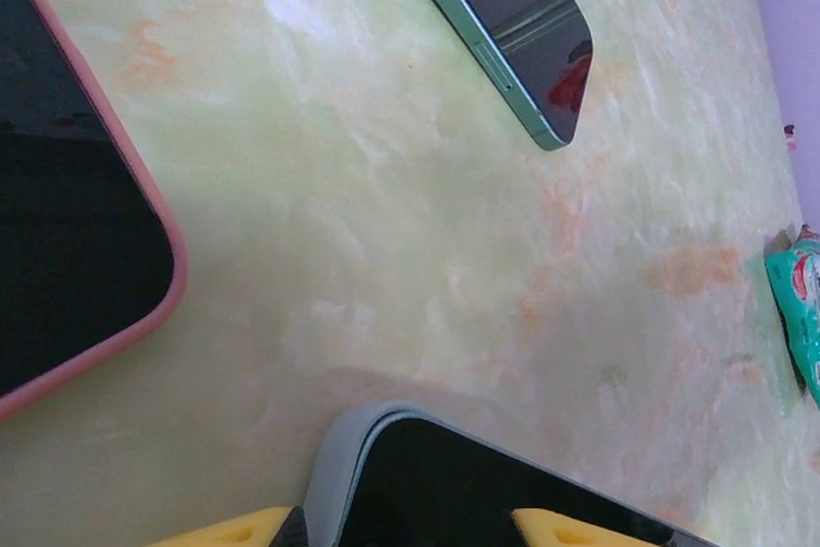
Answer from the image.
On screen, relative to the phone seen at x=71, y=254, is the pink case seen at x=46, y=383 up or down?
Down.
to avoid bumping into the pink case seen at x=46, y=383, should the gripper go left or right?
Right.
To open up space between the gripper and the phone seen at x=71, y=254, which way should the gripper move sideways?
Right.
